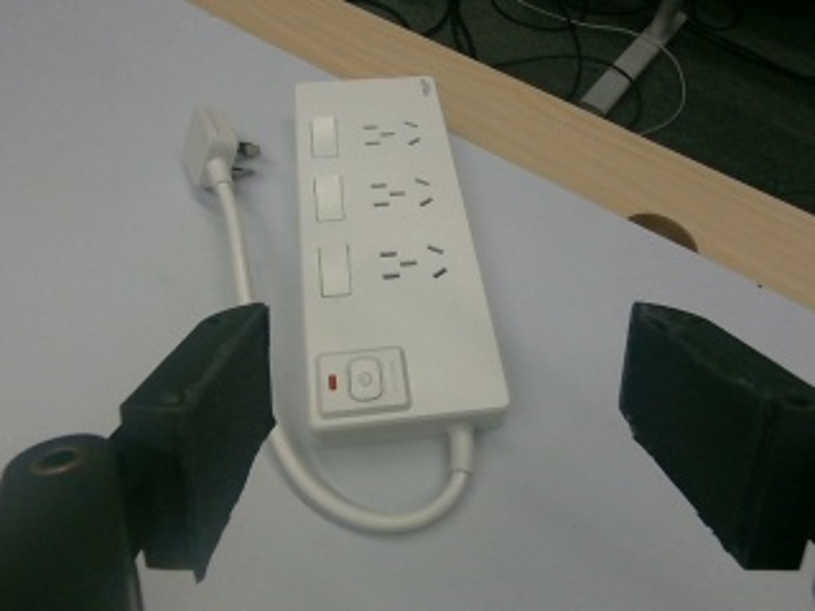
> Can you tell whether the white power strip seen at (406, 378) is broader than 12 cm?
No.
